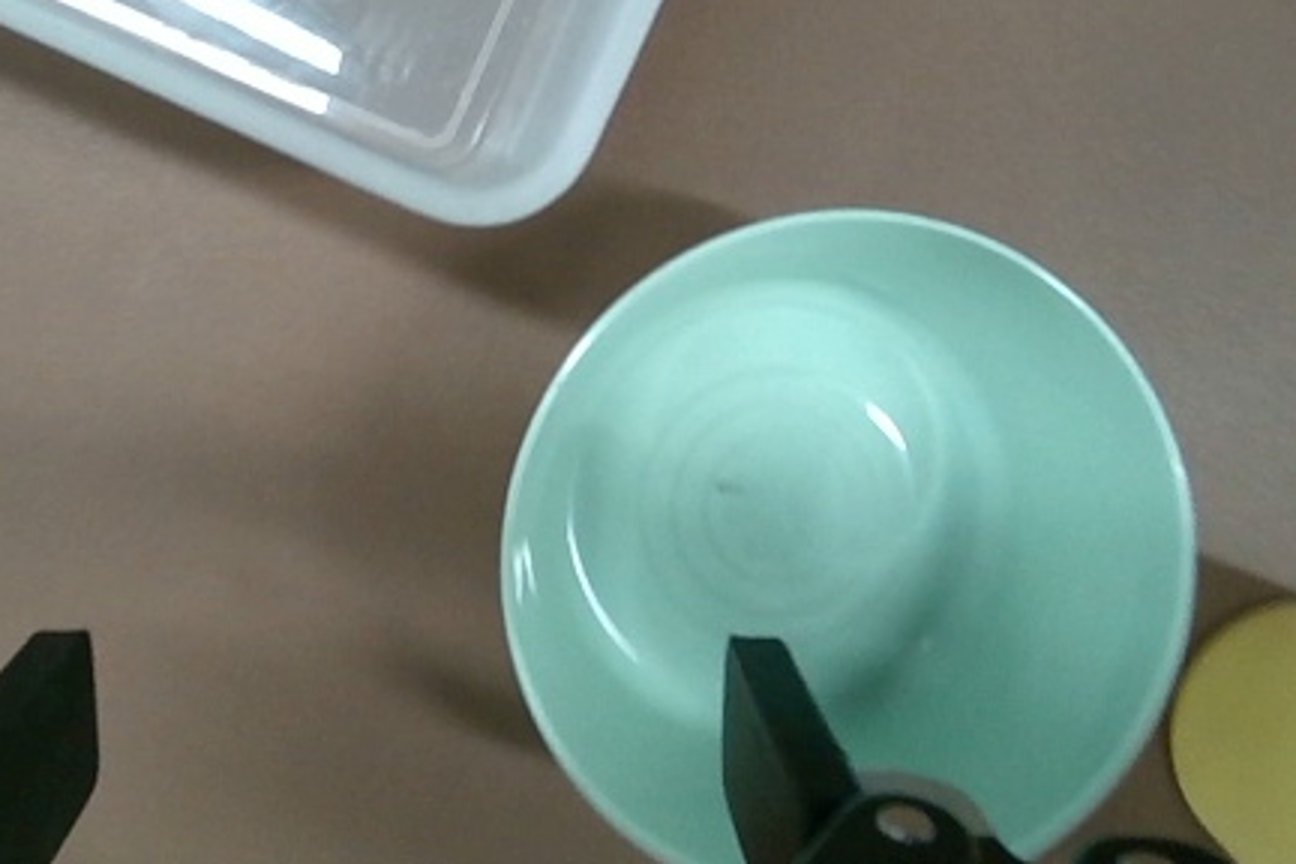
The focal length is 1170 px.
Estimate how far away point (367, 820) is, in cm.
23.7
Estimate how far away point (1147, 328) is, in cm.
24.6
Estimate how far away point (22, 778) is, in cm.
12.9
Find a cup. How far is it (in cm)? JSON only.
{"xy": [853, 439], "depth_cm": 24.1}
